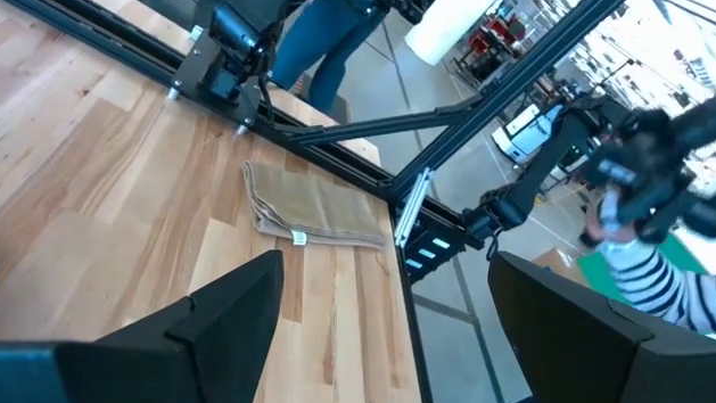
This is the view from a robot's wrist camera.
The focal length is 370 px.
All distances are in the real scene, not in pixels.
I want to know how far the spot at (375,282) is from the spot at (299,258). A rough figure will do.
~13cm.
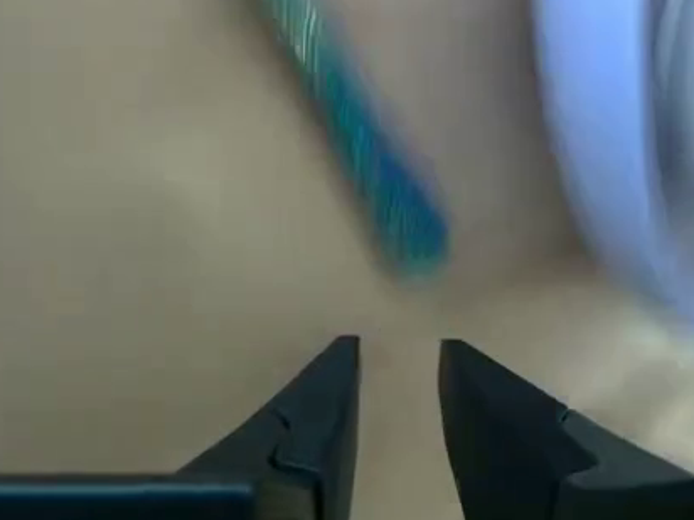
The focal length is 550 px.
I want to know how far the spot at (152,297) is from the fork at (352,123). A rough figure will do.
~5cm.
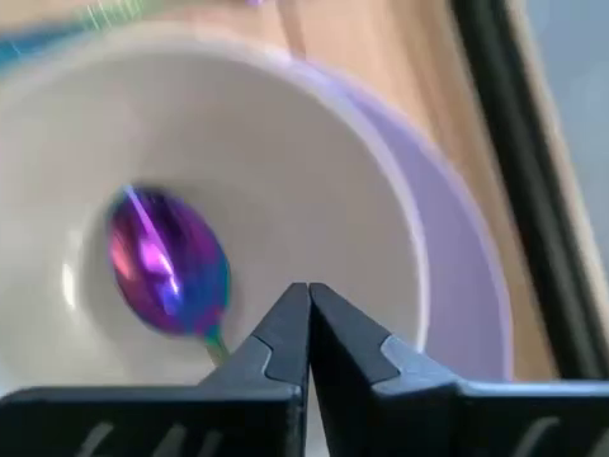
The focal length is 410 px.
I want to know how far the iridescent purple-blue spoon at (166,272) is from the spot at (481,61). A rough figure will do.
~20cm.
